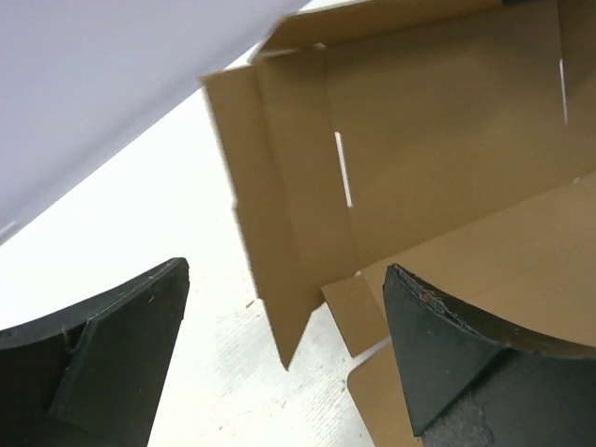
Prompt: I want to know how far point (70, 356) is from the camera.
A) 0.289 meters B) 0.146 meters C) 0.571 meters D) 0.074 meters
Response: D)

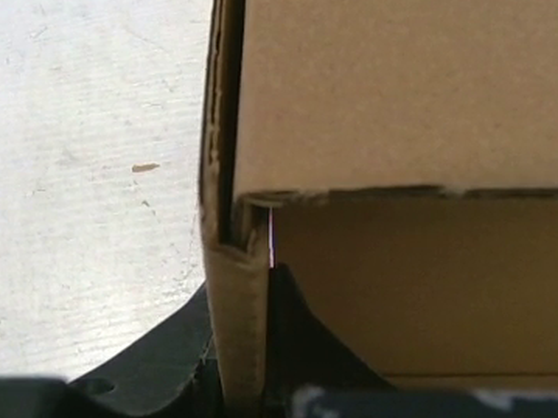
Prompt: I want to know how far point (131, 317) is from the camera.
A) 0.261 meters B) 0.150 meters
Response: A)

